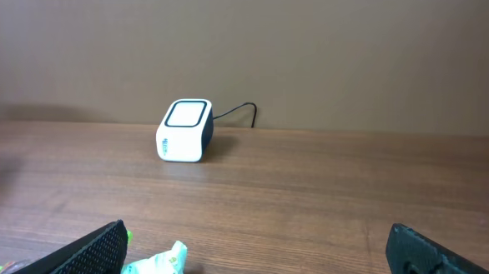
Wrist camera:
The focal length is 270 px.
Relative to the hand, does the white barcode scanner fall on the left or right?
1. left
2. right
1
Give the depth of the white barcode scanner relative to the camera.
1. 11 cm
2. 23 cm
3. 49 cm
3
